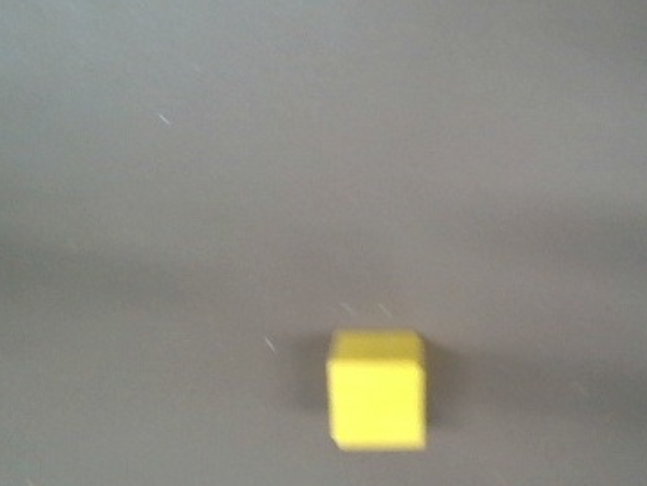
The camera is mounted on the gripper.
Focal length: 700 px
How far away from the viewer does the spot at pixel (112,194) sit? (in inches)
about 16.6 inches
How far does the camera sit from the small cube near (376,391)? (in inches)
about 14.8 inches
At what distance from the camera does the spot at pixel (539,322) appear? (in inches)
about 15.9 inches
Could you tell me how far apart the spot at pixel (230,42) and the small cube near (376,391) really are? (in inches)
about 8.0 inches
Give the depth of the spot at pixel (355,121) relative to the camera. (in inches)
about 15.3 inches
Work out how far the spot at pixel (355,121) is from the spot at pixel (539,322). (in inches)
about 6.3 inches
